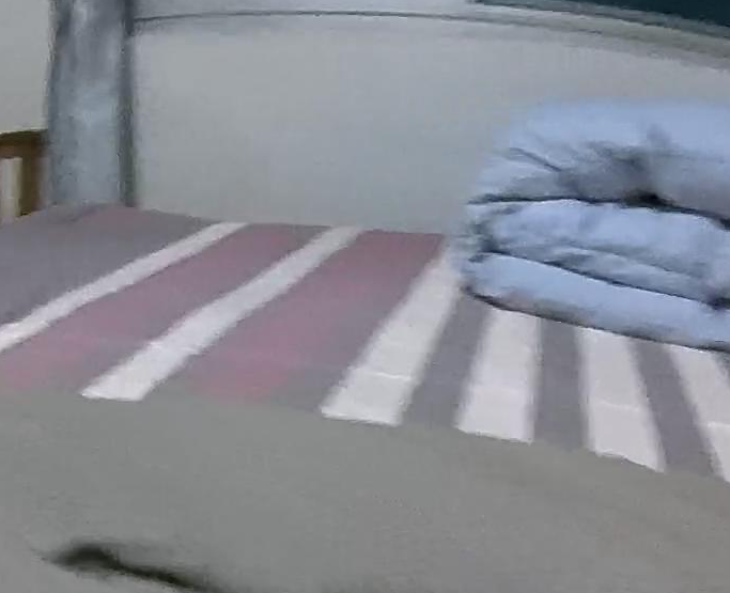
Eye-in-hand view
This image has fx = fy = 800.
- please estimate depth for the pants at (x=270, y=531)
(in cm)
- approx. 42.3 centimeters
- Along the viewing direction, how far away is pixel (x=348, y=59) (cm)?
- approx. 174.0 centimeters
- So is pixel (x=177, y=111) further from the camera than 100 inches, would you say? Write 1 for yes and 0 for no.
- 0
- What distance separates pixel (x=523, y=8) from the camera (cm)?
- approx. 166.8 centimeters
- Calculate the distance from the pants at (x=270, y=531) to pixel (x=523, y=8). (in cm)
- approx. 152.4 centimeters
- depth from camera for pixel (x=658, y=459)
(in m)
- approx. 0.536 meters
